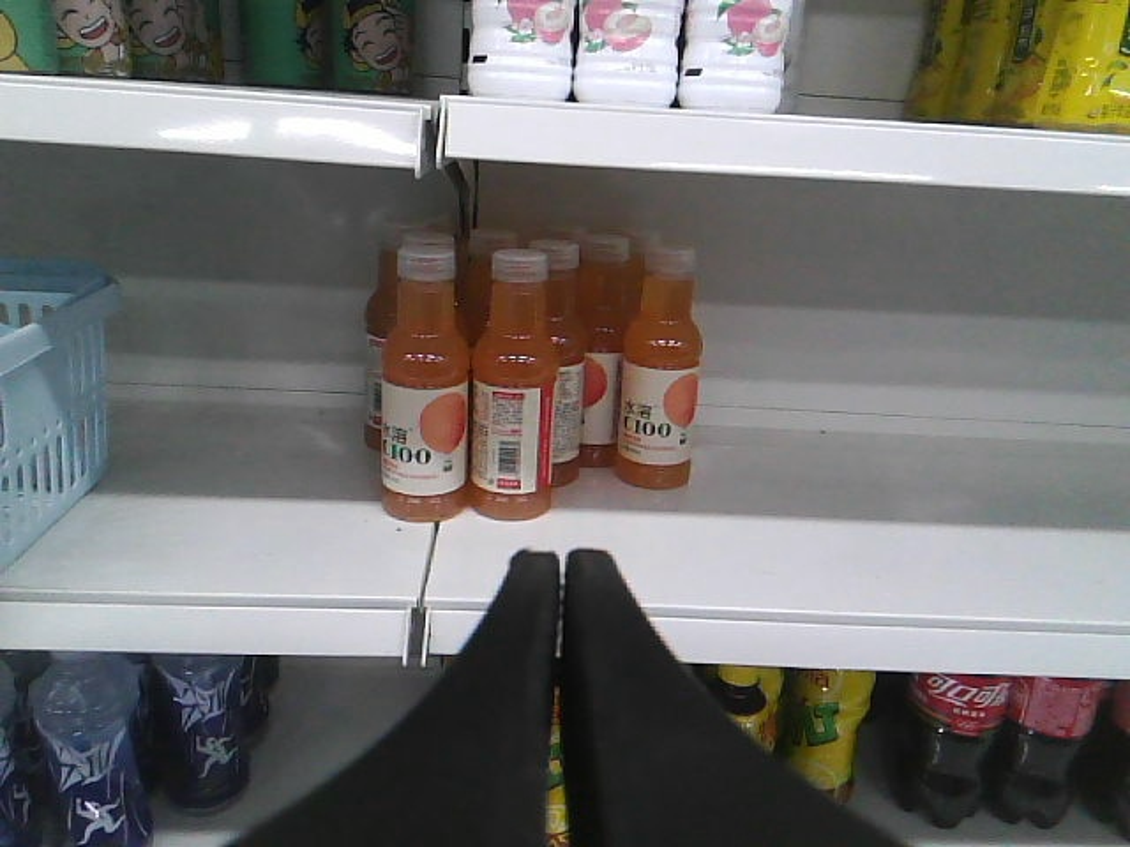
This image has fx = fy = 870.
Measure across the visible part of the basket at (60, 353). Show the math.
Real span ≈ 18.8 cm
Opposite edges: (60, 262), (60, 516)
Span in pixels = 516 - 262 = 254 px
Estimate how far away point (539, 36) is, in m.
0.513
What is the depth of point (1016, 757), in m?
0.776
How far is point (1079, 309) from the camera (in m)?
0.861
